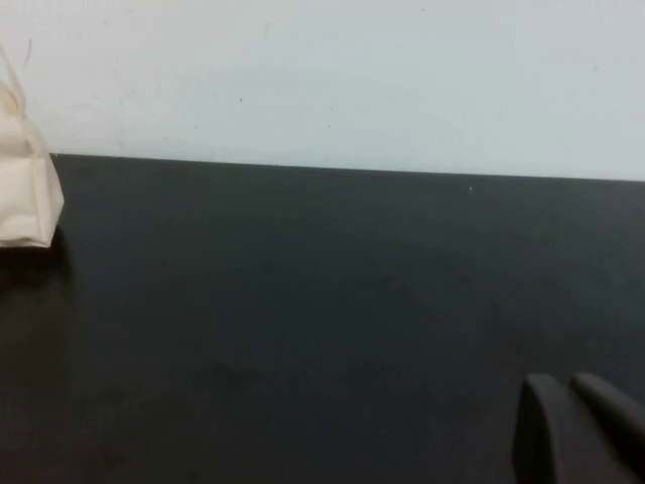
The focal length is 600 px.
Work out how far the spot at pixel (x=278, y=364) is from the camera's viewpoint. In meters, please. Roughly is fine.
0.34 meters
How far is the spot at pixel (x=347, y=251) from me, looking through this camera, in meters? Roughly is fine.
0.44 meters
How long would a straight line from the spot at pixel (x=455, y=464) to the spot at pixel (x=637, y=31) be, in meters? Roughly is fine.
0.42 meters
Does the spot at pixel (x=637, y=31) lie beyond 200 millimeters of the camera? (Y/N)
Y
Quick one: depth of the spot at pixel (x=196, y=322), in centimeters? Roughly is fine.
36 centimeters
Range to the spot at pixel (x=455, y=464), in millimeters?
296 millimeters
